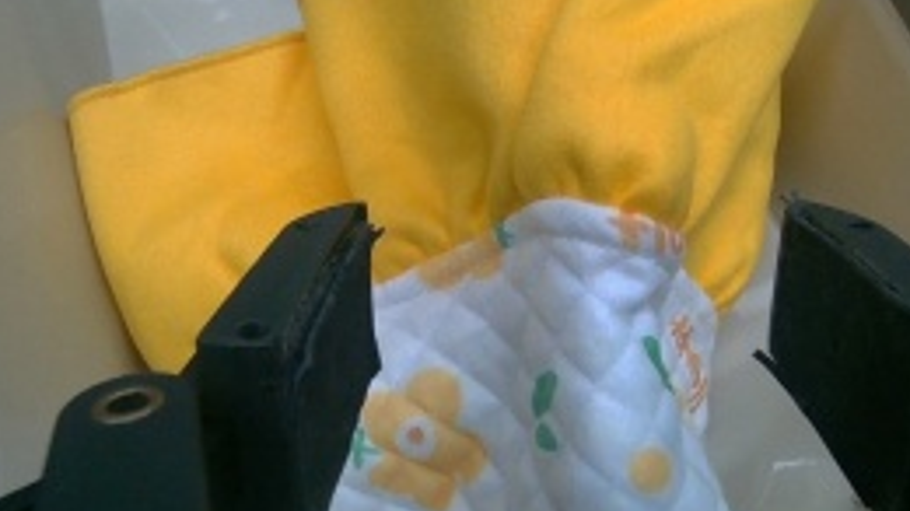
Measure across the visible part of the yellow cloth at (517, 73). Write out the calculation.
Physical size: about 16.1 cm
Edges: (71, 127), (797, 40)
Size in the image = sqrt((797 - 71)^2 + (127 - 40)^2) = 731 px
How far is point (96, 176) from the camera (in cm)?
17.4
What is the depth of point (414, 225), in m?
0.165
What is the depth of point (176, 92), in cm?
18.3
